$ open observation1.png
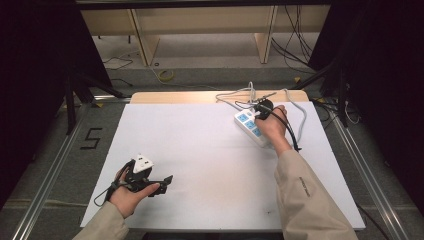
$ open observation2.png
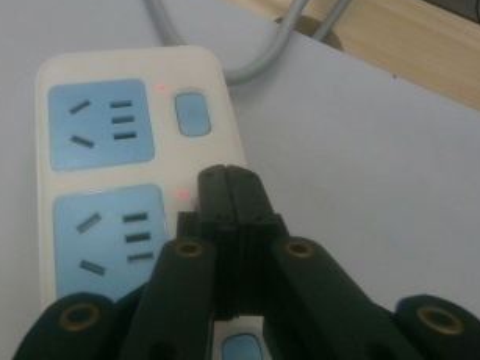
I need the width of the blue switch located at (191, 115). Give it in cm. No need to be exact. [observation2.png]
1
